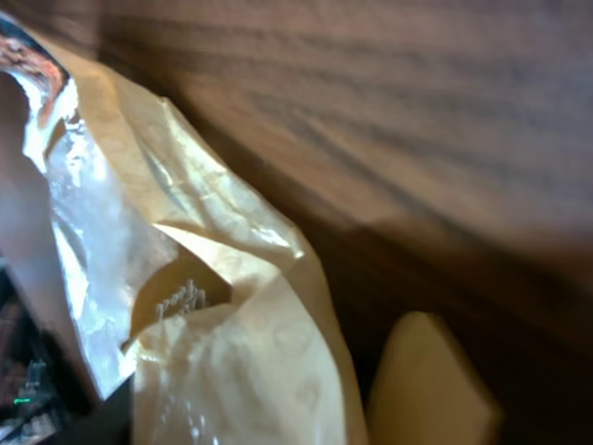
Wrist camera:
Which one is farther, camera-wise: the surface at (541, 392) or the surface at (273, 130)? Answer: the surface at (273, 130)
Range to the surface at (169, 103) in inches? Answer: 4.3in
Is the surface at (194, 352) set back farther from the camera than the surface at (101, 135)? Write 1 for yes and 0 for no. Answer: 0
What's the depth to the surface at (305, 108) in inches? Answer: 3.3in
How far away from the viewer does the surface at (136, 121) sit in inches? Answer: 4.1in
